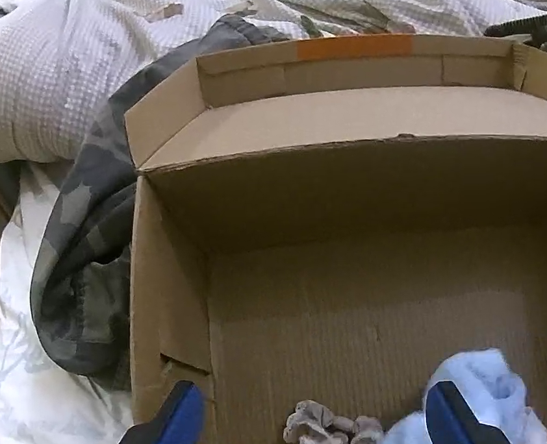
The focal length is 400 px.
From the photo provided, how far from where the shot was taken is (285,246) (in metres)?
0.27

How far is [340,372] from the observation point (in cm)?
22.8

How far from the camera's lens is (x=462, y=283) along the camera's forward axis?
24.4cm

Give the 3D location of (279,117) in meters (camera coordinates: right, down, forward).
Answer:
(0.003, -0.065, 0.243)

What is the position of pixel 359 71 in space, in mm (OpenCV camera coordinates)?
(71, -134, 327)

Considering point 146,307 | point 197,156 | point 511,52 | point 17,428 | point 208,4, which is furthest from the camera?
point 208,4

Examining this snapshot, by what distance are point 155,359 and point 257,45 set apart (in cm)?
30.3

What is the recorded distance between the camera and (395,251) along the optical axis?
10.27 inches

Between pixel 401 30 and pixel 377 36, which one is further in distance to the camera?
pixel 401 30

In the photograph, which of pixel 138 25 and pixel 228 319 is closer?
pixel 228 319

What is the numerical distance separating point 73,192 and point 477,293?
297 mm

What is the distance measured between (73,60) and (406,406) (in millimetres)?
448

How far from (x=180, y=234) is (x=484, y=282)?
0.20 metres

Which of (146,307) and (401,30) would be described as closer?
(146,307)

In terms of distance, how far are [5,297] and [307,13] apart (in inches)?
19.22

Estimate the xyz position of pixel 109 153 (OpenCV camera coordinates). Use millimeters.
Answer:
(-134, -59, 307)

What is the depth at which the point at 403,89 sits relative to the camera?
0.999ft

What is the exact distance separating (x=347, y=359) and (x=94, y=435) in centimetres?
18.4

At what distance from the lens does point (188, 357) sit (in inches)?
7.94

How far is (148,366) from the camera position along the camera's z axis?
0.15 meters

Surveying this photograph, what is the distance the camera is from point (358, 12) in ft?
1.46

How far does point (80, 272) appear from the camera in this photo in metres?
0.27

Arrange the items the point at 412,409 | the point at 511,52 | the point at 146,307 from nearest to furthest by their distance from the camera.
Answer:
the point at 146,307
the point at 412,409
the point at 511,52
